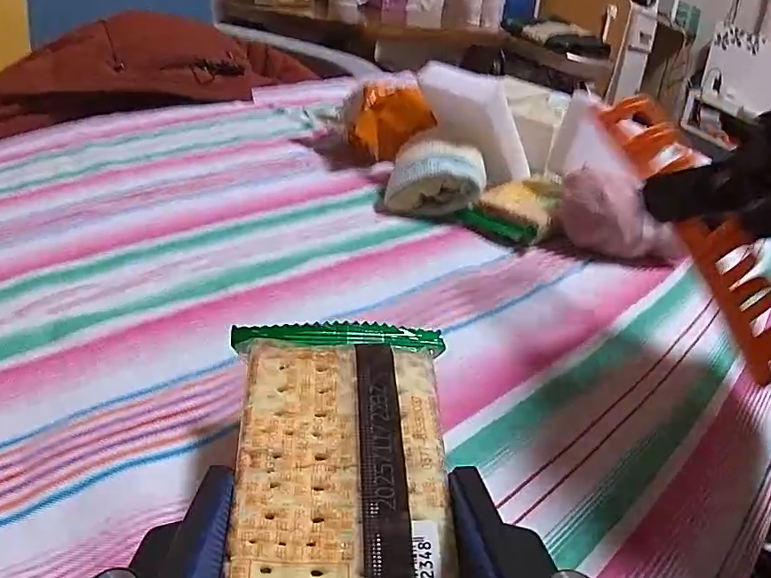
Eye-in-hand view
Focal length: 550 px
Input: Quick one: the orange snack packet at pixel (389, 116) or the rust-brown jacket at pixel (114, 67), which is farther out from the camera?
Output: Farther: the rust-brown jacket
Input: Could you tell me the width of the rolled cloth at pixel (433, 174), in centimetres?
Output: That'd be about 5.5 centimetres.
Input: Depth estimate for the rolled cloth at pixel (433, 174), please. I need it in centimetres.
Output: It's 29.9 centimetres away.
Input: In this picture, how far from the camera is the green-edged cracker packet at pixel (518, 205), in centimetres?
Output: Looks like 30.6 centimetres.
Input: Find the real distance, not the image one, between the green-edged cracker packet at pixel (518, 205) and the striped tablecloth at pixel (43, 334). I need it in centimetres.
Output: Straight line: 26.1 centimetres.
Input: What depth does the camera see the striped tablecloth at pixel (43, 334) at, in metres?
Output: 0.198 metres from the camera.
